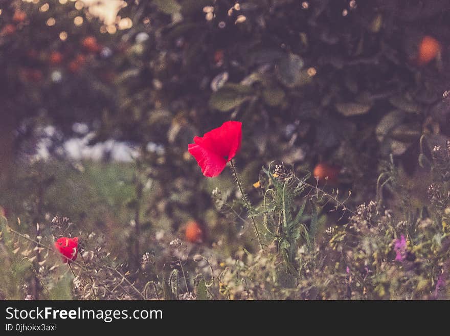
What distance separates the red poppy flower at [217, 148] from the green leaf at [313, 222]? Roughly is fine. Use a full sentence. In the real scene, the red poppy flower at [217, 148] and the green leaf at [313, 222] are separated by 6in, point to point.
Please estimate the real-world length of the orange round fruit at [428, 49], taking its longest visible dimension. Roughly is fine. Use a full sentence. At its longest, the orange round fruit at [428, 49] measures roughly 2in.
How long is the red poppy flower at [217, 148], measured along its longest visible side? Roughly is fine. Use a full sentence. Judging from the image, the red poppy flower at [217, 148] is about 3in long.
Need the closer of the orange round fruit at [428, 49] and the green leaf at [313, 222] to the camera. Use a full sentence. For the orange round fruit at [428, 49] versus the green leaf at [313, 222], closer to the camera is the green leaf.
